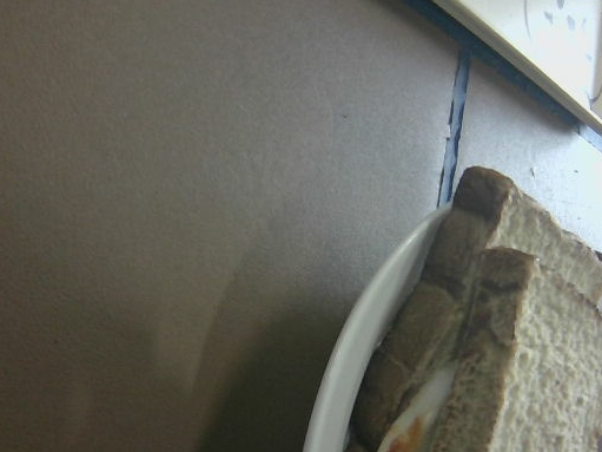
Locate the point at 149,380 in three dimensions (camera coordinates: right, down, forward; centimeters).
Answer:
(-4.1, 4.2, 14.6)

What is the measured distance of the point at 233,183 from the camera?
163 mm

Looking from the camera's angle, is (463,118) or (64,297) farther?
(463,118)

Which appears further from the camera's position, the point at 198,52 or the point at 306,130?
the point at 306,130

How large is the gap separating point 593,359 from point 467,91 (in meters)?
0.123

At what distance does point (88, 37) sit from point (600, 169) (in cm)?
33.6

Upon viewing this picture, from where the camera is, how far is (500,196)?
17.3cm

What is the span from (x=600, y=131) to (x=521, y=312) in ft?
0.727

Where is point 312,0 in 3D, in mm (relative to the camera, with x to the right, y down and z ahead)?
(4, -74, 184)

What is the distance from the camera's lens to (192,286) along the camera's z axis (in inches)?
6.08

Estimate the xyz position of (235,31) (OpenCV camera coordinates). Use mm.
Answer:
(-19, -57, 163)

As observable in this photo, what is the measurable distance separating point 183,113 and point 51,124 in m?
0.036

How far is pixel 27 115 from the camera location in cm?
12.4

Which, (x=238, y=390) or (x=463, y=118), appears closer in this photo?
(x=238, y=390)

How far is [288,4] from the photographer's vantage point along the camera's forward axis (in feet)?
0.578

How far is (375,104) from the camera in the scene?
207 mm

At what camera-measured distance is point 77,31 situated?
0.431 feet

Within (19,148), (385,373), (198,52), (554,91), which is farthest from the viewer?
(554,91)

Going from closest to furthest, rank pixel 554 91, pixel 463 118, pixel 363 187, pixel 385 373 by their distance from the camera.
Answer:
pixel 385 373
pixel 363 187
pixel 463 118
pixel 554 91

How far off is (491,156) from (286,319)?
144mm

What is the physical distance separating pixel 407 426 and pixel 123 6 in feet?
0.467

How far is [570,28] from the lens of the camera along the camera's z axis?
1.049 ft

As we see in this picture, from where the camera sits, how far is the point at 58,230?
0.129 m
